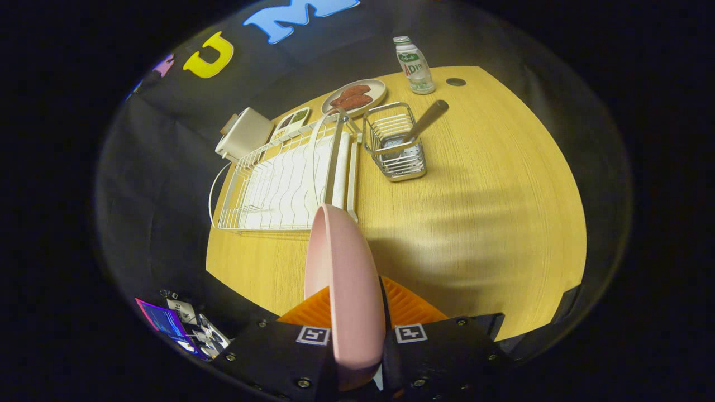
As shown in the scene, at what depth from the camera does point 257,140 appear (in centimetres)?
55.5

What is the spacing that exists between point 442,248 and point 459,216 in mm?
56

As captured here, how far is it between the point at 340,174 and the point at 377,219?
120mm

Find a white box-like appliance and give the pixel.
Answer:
(244, 134)

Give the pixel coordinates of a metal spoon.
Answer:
(422, 125)

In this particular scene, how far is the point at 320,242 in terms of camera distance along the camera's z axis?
0.708 ft

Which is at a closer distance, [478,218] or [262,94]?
[478,218]

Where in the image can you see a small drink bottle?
[415,65]

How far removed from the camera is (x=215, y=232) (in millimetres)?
586

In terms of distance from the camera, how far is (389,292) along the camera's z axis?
110mm

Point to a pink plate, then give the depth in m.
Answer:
(344, 278), 0.084 m

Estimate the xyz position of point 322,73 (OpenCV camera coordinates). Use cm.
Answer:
(-14.7, -56.1, 47.4)

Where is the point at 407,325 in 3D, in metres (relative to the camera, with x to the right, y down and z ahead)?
(0.021, 0.063, 0.067)

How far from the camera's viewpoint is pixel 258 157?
530 mm

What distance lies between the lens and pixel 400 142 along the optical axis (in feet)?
0.957

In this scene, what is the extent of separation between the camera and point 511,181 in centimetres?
20.5

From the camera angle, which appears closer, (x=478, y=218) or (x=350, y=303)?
(x=350, y=303)

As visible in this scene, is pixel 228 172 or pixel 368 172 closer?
pixel 368 172

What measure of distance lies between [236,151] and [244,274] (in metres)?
0.453

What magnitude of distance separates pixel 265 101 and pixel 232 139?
1.018ft

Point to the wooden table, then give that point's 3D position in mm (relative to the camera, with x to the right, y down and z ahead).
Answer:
(491, 212), at (178, 7, 209)

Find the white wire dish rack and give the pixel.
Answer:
(285,183)

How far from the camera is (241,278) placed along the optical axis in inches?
15.43
